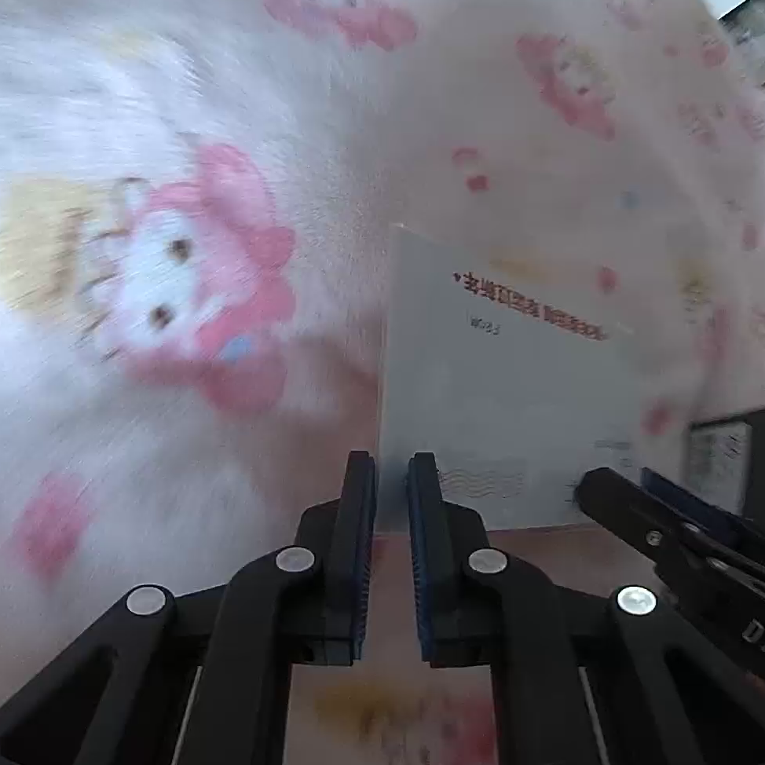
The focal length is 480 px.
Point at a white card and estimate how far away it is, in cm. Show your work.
Position in the image: (508, 379)
Edge pixels: (508, 527), (511, 276)
Apparent size = √((511 - 508)² + (527 - 276)²) = 251 px
Actual size ≈ 8.1 cm
Distance from the camera = focal length · actual size / apparent size = 480 · 8.1 / 251 = 15.5 cm
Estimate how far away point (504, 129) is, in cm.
23.3
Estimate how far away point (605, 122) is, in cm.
28.2
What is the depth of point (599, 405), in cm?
17.1
